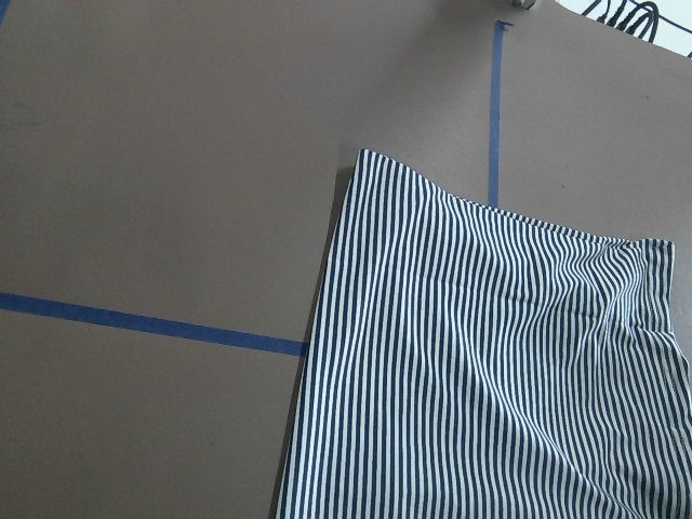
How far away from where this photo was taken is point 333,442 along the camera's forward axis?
336 millimetres

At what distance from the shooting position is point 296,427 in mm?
332

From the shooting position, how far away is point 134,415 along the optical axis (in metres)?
0.307

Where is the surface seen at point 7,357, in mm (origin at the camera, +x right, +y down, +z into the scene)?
(-200, 56, 295)

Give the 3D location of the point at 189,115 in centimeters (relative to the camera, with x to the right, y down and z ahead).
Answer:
(-11.6, -10.9, 37.2)

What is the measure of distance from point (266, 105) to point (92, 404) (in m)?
0.245

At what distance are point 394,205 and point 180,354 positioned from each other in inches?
7.53

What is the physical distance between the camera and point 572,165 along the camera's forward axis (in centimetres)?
47.4

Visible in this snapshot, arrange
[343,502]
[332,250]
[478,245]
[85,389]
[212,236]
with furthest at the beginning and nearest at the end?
[478,245] → [332,250] → [212,236] → [343,502] → [85,389]

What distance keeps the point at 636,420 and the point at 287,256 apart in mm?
311

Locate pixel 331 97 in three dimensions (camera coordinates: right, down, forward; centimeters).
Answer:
(-1.2, -13.6, 41.4)

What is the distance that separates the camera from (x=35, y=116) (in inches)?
13.32

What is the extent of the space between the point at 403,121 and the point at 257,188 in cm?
14.4

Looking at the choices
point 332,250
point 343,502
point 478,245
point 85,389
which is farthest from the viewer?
point 478,245

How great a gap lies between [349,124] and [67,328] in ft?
0.835

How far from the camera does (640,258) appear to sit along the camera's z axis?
0.463m

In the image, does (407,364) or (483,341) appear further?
(483,341)

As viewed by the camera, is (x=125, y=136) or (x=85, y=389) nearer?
(x=85, y=389)

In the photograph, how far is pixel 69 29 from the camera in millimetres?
362

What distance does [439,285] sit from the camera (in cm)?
39.3

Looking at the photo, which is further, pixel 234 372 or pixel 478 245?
pixel 478 245

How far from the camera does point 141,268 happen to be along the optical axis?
332 millimetres

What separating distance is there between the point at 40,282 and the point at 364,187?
0.231m
